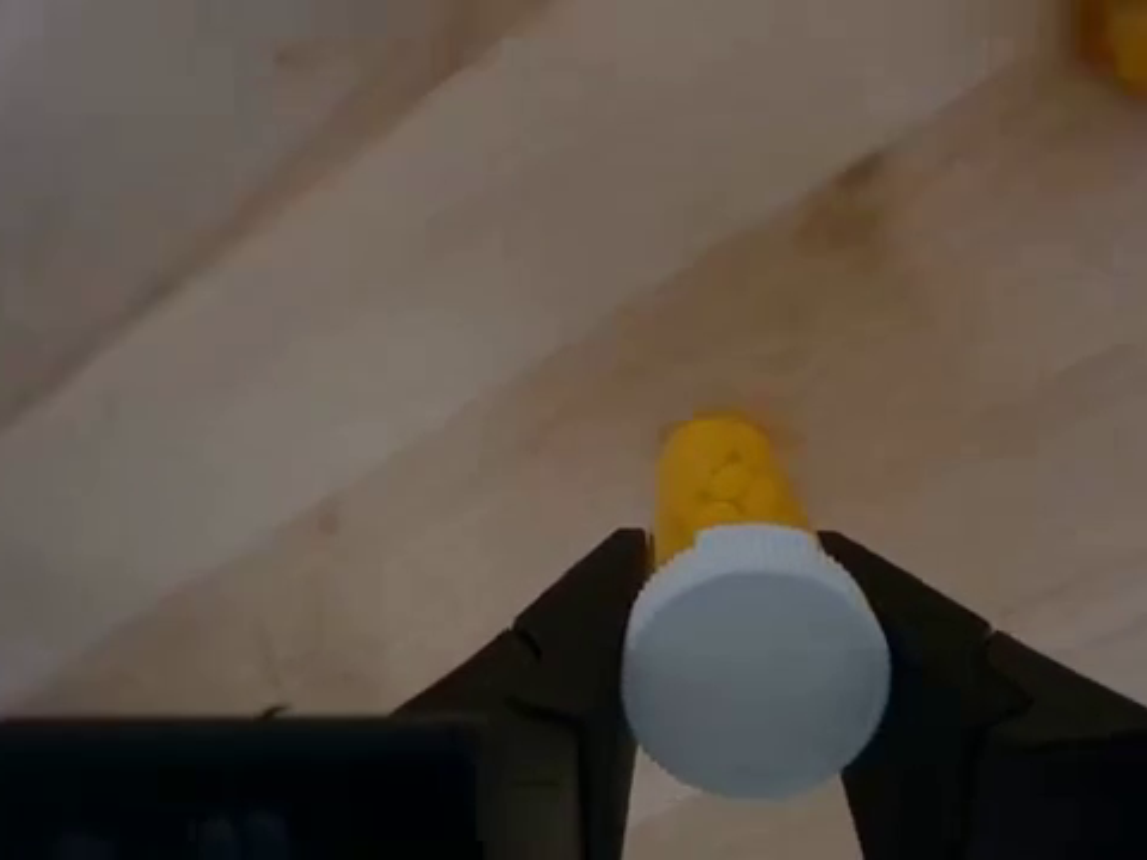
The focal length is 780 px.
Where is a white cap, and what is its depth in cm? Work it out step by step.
Location: (753, 646)
Edges: (756, 526), (756, 796)
Apparent size = 796 - 526 = 270 px
Real size ≈ 2.8 cm
Depth = focal length · real size / apparent size = 780 · 2.8 / 270 = 8.1 cm
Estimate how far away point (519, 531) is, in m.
0.164
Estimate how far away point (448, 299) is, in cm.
15.0
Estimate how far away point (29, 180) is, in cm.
15.2
